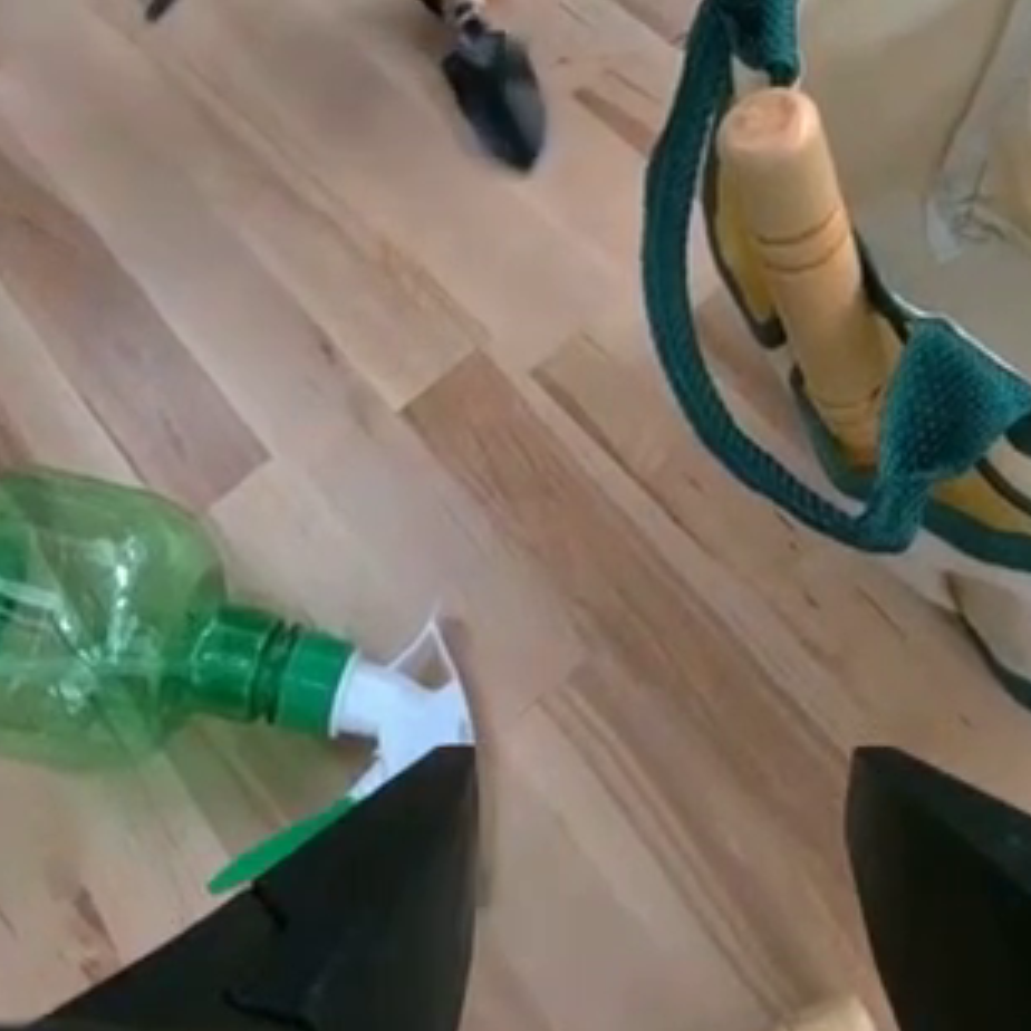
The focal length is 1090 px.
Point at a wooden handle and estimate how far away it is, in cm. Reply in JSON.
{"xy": [771, 142], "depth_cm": 17.3}
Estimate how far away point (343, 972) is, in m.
0.063
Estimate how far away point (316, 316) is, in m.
0.414
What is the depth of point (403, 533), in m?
0.372
